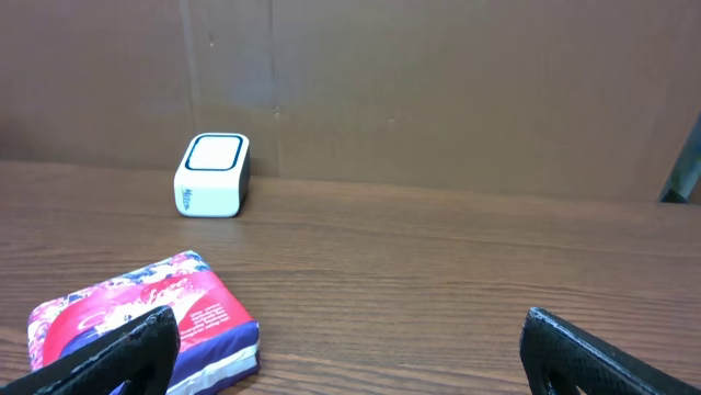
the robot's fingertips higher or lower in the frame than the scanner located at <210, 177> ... lower
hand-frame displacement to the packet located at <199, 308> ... left 113 mm, down 118 mm, forward 136 mm
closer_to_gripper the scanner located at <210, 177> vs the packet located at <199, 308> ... the packet
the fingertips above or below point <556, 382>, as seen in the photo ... above
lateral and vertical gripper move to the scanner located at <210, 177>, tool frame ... left 191 mm, down 108 mm
